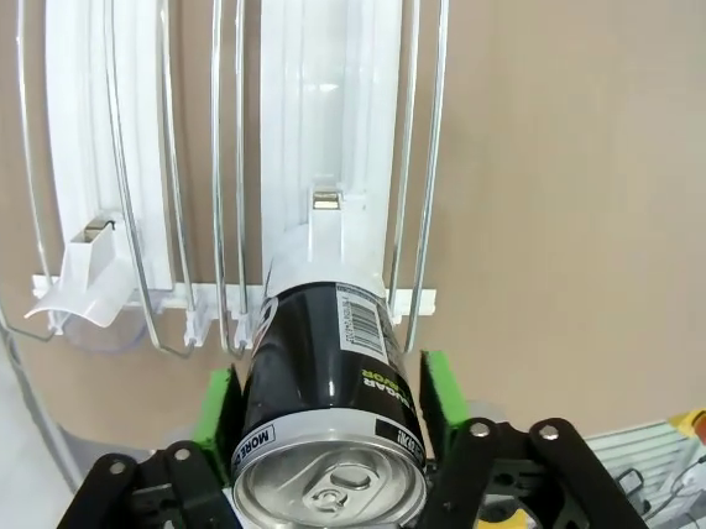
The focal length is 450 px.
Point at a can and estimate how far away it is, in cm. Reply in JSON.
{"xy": [330, 454], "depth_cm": 10.1}
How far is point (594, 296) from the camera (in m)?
0.256
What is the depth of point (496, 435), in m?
0.096
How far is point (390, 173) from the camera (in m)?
0.219
